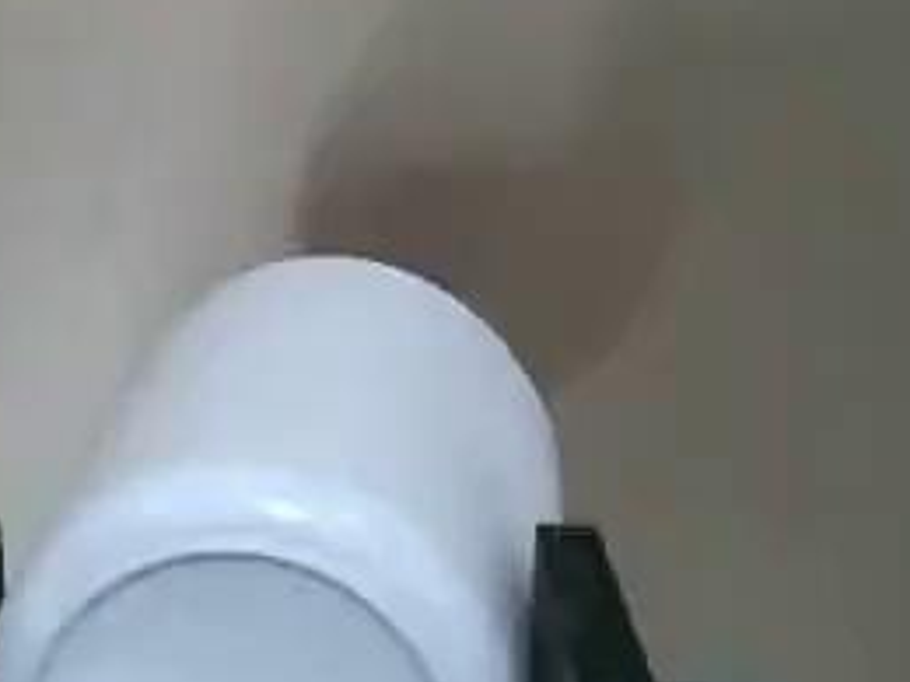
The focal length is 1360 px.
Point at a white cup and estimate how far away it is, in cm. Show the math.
Pixel: (257, 666)
Edges: (20, 582), (523, 645)
Apparent size = sqrt((523 - 20)^2 + (645 - 582)^2) = 507 px
Actual size: about 5.2 cm
Distance = focal length * actual size / apparent size = 1360 * 5.2 / 507 = 13.9 cm
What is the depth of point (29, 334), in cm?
29.3
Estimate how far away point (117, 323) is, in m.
0.29
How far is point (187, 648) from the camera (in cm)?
13.4
